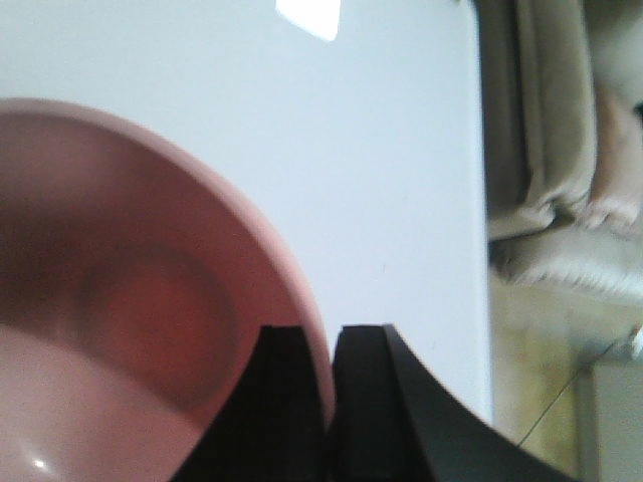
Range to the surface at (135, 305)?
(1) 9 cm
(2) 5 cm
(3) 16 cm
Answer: (3)
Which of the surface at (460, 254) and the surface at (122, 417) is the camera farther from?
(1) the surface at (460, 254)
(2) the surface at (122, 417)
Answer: (1)
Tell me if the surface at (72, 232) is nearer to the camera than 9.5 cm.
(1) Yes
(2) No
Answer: (2)
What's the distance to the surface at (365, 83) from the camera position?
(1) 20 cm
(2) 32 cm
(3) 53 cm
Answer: (3)
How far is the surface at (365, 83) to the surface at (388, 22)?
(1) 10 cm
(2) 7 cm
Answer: (1)
